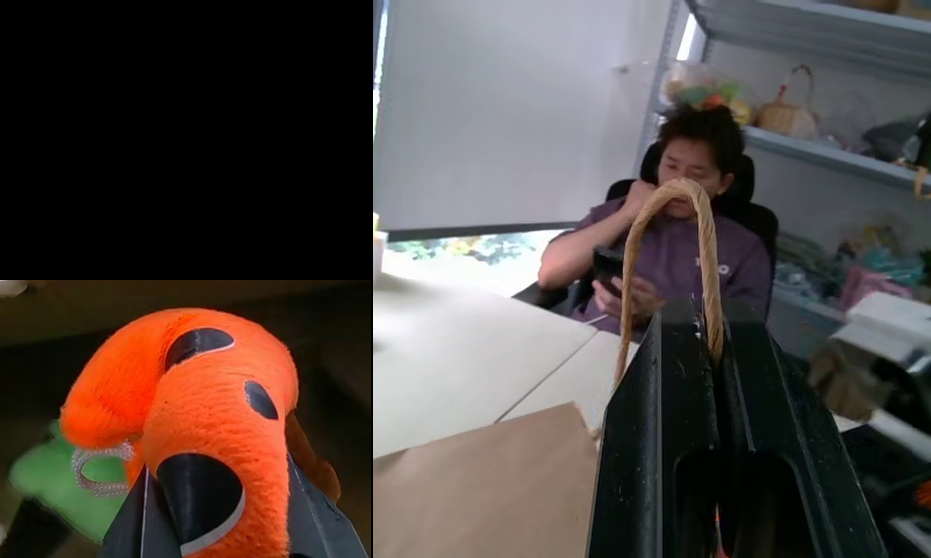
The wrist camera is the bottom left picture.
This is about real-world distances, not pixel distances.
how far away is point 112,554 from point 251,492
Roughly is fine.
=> approx. 2 centimeters
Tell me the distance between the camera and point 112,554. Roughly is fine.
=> approx. 6 centimeters
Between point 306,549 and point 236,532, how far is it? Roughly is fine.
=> approx. 1 centimeter
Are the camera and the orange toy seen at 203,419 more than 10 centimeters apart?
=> no
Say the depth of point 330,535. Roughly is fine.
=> approx. 6 centimeters
